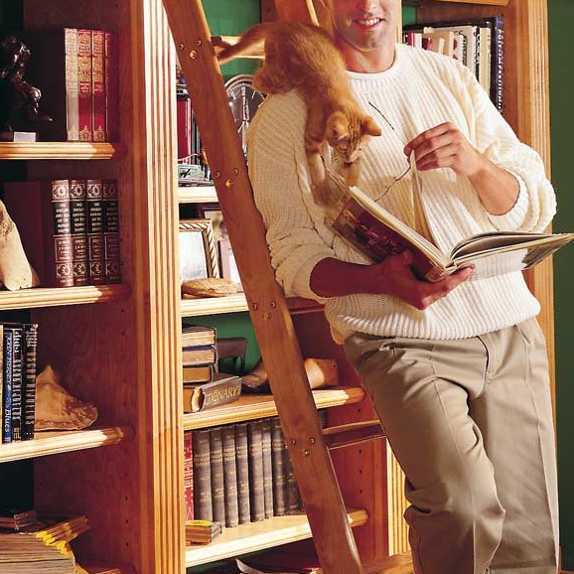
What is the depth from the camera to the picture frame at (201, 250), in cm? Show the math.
Edges: (196, 219), (200, 279)
True size across the line of sight: about 14.7 cm
Size in the image = sqrt((200 - 196)^2 + (279 - 219)^2) = 60 px
Focal length: about 1630 px
Distance = focal length * true size / size in the image = 1630 * 14.7 / 60 = 399.4 cm
